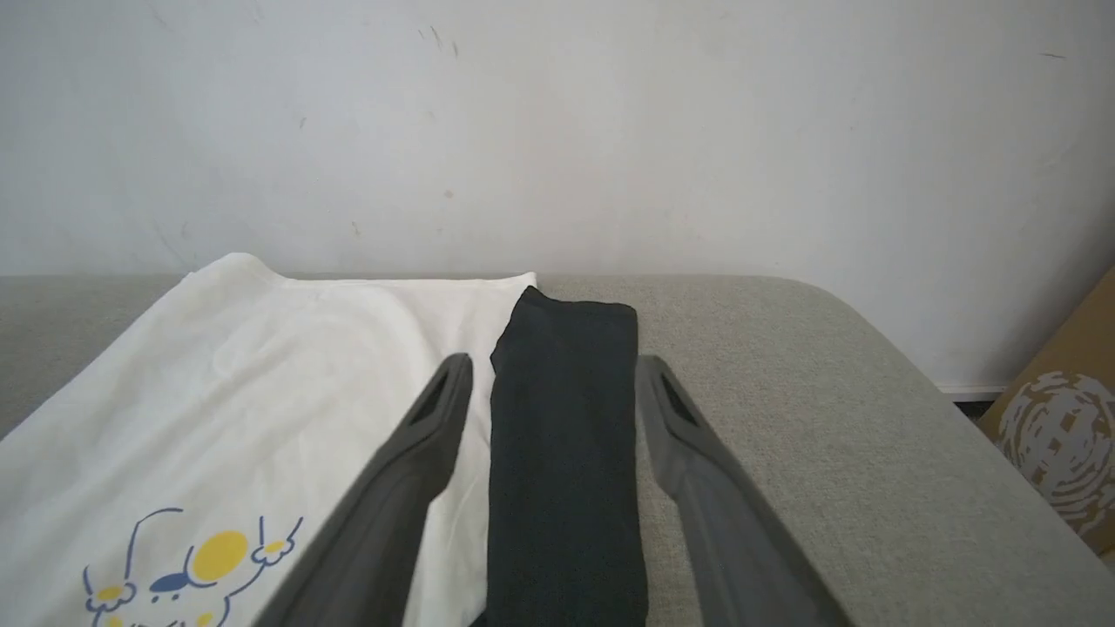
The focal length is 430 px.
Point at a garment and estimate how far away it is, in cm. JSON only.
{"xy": [567, 571], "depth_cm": 18.8}
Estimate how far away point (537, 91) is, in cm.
45.8
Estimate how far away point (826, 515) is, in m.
0.228
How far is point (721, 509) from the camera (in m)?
0.067
